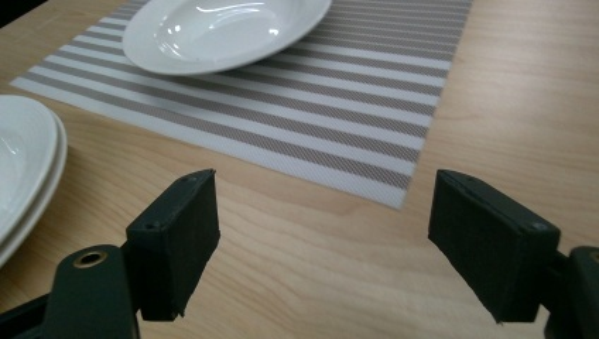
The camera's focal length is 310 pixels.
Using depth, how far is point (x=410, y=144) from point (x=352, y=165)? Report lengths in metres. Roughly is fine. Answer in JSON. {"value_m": 0.04}
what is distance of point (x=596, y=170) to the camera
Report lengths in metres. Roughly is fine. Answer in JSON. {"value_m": 0.18}
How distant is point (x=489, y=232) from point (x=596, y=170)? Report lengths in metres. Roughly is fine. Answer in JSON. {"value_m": 0.17}
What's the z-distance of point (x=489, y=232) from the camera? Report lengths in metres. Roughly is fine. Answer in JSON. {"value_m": 0.07}
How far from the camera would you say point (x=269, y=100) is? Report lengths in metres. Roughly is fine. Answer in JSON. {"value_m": 0.26}
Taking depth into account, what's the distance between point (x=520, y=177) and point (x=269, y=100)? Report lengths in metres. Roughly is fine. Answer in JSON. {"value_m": 0.19}
